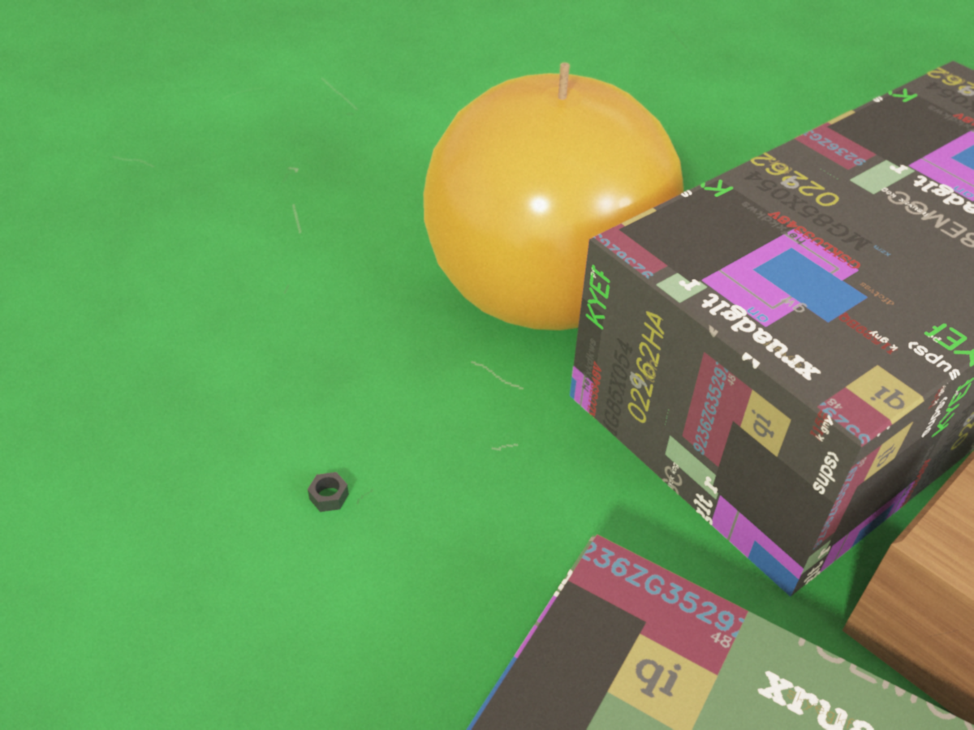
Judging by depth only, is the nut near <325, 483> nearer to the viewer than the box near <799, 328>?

no

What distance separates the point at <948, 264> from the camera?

24.9 centimetres

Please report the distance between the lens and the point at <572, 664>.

20.9 centimetres

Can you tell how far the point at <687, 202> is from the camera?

26.5 centimetres

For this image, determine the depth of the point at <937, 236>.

25.7 centimetres

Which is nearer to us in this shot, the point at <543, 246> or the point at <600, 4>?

the point at <543, 246>

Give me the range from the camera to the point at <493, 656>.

23.8 centimetres

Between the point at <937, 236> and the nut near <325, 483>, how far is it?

18.0 centimetres

